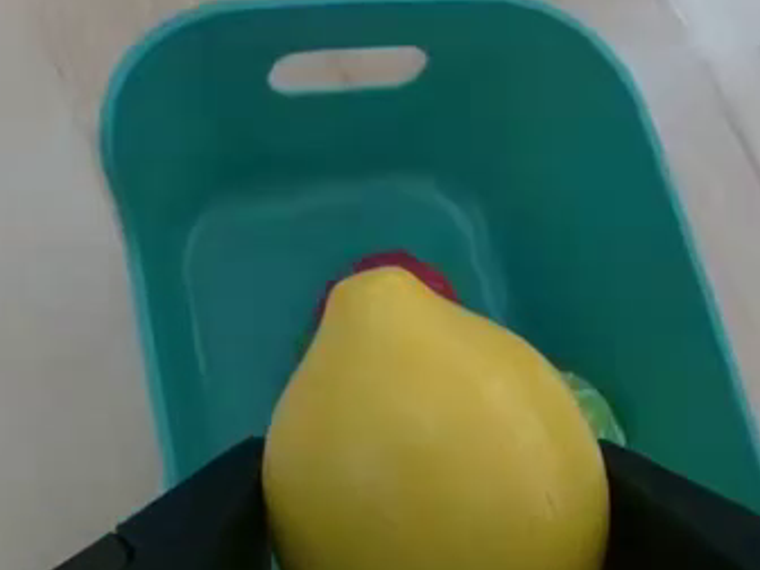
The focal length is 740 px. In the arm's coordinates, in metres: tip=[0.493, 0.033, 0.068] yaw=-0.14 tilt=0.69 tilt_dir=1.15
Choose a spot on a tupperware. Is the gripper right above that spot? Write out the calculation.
Tupperware: at (159, 277)
Spot straight below the gripper: (435, 478)
Offset right in the image ~ -0.046 m
Offset up in the image ~ 0.046 m
Image right, in the arm's axes = (cos(yaw), sin(yaw)) = (cos(-0.14), sin(-0.14)) = (0.990, -0.140)
Image up, in the arm's axes = (-sin(yaw), cos(yaw)) = (0.140, 0.990)
Move = offset right * image right + offset up * image up = -0.046 * (0.990, -0.140) + 0.046 * (0.140, 0.990) = (-0.039, 0.052) m
New position = tip + move = (0.493, 0.033) + (-0.039, 0.052) = (0.454, 0.085) m
Length of the move = sqrt((-0.039)**2 + 0.052**2) = 0.065 m
Lined up (within 0.02 m)? 0.065 >= 0.02, so no
